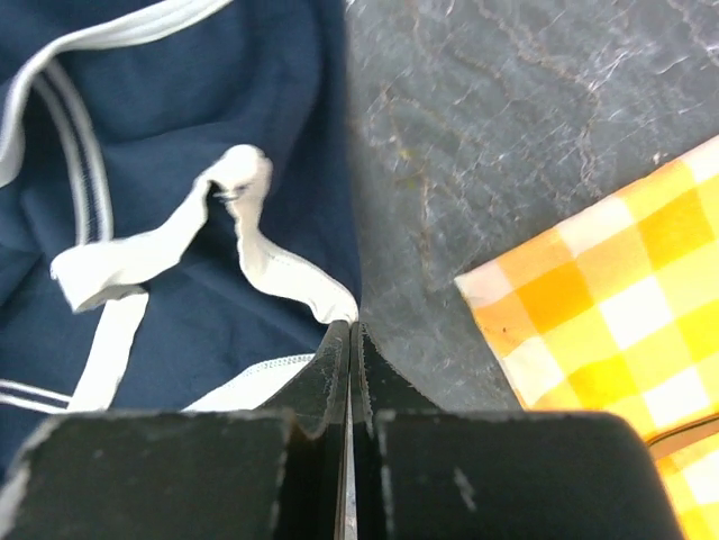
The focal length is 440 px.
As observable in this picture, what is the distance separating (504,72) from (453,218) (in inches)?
2.28

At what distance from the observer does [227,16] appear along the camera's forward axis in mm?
160

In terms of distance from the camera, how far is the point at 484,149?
17.3cm

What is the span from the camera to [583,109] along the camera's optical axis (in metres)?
0.168

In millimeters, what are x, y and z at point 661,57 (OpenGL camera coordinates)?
(113, 79, -162)

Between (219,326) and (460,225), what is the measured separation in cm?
11.0

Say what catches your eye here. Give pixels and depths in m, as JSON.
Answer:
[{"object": "checked cloth", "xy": [607, 293], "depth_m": 0.180}, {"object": "underwear", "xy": [170, 125], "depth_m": 0.170}]

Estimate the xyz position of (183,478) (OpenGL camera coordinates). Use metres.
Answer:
(-0.013, -0.015, -0.031)

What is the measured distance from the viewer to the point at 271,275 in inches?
6.87

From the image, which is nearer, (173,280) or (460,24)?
(460,24)

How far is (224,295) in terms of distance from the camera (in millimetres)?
182

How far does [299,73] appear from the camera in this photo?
0.537 feet

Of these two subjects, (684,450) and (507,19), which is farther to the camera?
(684,450)

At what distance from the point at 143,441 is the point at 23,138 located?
0.613ft

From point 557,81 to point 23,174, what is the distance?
0.211 meters

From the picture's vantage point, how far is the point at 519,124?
0.557ft

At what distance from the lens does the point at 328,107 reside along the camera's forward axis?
169 millimetres
